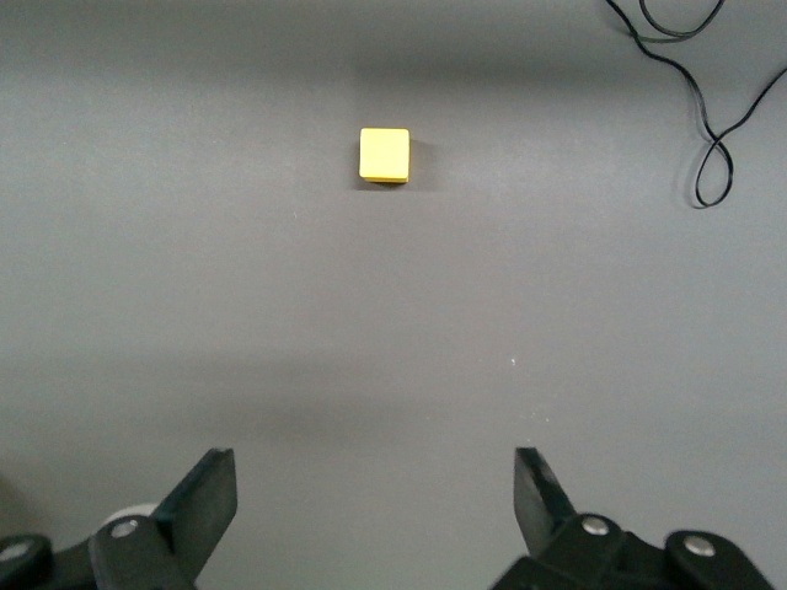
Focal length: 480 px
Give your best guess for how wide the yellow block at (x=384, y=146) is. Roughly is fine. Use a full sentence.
To fit around the yellow block at (x=384, y=146), the fingers should spread 50 mm.
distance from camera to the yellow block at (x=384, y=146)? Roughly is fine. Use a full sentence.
The yellow block at (x=384, y=146) lies at roughly 491 mm from the camera.
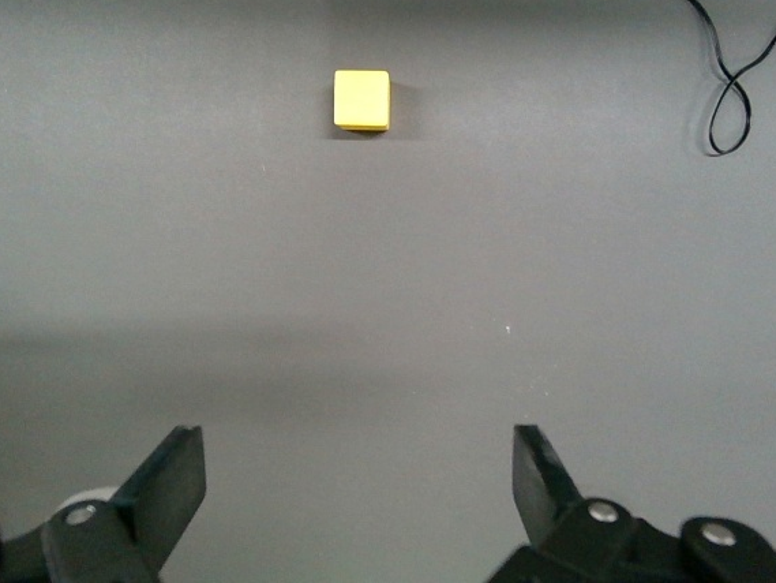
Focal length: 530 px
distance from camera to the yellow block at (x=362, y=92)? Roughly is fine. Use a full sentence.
The yellow block at (x=362, y=92) lies at roughly 489 mm from the camera.
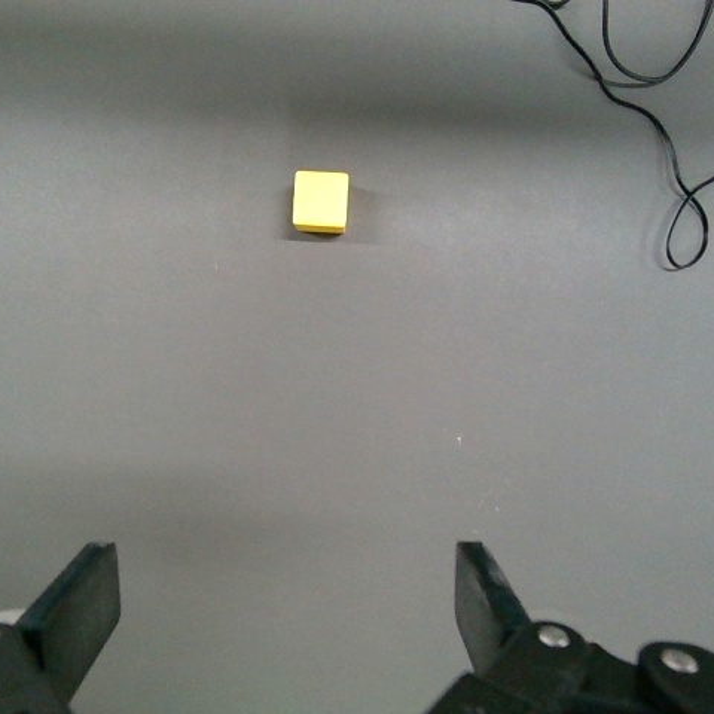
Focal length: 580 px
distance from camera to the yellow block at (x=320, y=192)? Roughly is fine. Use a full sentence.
The yellow block at (x=320, y=192) lies at roughly 535 mm from the camera.
